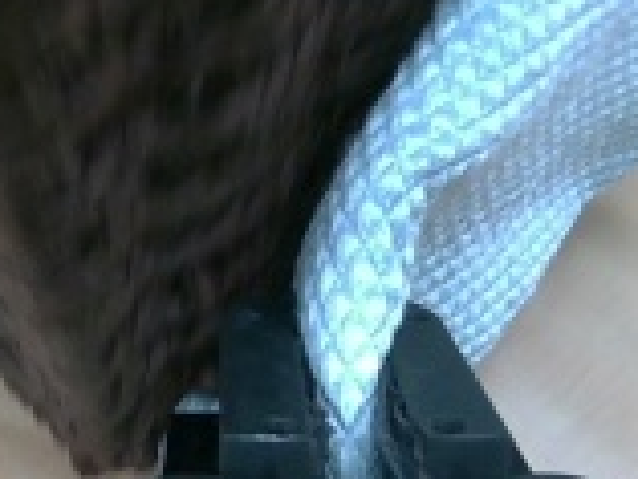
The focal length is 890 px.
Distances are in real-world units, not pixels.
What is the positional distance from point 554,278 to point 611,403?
0.025m

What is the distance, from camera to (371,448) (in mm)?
86

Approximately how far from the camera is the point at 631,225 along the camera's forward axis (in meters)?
0.172

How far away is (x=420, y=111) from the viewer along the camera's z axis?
0.092 meters

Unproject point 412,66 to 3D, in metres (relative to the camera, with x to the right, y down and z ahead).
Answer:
(0.009, -0.018, 0.094)

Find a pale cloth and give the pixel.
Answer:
[522,127]

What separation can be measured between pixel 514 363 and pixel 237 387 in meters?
0.084

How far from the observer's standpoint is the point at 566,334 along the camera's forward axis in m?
0.160

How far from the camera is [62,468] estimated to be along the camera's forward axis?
14.1 centimetres

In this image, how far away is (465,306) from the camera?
132 mm

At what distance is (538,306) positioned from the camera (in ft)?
0.532

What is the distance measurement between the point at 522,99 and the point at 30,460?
0.098 metres

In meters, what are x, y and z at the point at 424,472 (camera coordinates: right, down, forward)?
(0.009, 0.020, 0.074)

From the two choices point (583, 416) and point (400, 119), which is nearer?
point (400, 119)

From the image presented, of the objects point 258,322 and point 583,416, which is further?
point 583,416

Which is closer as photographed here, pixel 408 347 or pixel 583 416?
pixel 408 347

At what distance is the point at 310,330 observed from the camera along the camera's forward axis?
9.2 cm
